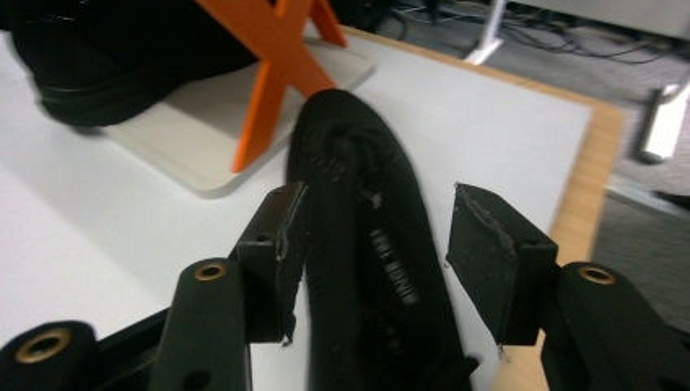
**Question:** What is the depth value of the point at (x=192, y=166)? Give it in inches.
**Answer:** 11.8

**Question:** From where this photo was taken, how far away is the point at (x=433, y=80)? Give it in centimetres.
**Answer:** 39.9

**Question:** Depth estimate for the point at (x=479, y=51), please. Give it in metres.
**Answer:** 1.627

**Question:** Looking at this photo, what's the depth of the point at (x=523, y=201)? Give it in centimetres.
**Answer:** 28.6

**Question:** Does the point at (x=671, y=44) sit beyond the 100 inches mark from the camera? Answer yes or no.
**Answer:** No

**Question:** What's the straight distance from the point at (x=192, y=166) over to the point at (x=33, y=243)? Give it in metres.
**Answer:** 0.126

